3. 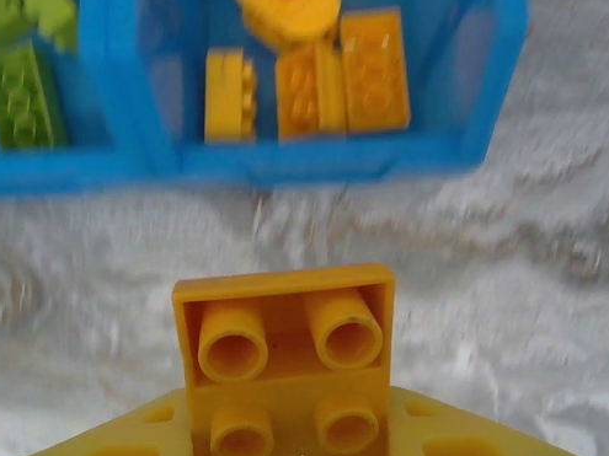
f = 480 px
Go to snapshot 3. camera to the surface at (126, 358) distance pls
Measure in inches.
11 inches.

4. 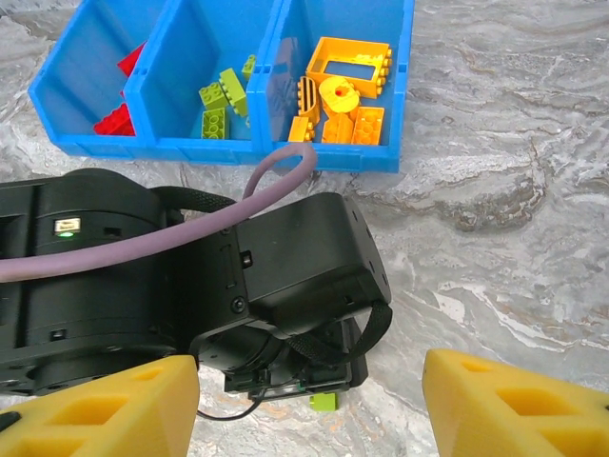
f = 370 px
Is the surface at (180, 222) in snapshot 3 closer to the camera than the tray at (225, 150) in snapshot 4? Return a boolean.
True

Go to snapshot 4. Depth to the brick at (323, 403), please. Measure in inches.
13 inches.

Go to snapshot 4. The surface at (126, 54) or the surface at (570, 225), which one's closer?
The surface at (570, 225).

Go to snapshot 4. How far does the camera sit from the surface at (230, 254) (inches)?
6 inches.

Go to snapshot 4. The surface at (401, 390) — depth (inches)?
14 inches.

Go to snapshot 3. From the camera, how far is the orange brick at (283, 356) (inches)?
3 inches.

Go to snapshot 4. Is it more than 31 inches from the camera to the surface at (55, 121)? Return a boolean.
False

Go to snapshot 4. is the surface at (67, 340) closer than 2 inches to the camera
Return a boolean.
False

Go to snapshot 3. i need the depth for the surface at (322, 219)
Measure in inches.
11 inches.

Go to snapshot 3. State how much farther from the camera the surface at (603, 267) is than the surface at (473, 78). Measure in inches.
3 inches.

